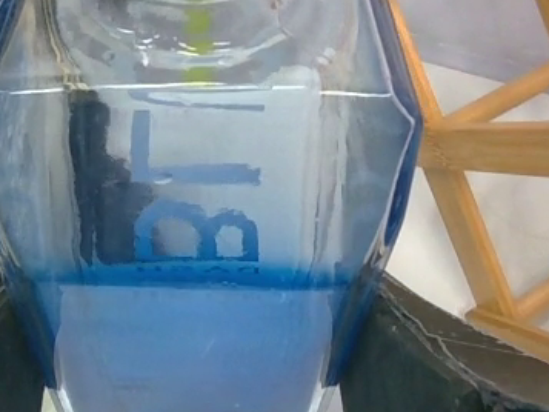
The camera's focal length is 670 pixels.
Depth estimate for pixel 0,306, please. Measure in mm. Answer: 103 mm
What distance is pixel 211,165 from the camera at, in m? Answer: 0.089 m
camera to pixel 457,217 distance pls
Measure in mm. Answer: 343 mm
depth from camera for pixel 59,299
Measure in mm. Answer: 100 mm
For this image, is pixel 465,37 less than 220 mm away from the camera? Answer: Nope
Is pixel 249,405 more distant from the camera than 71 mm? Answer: Yep
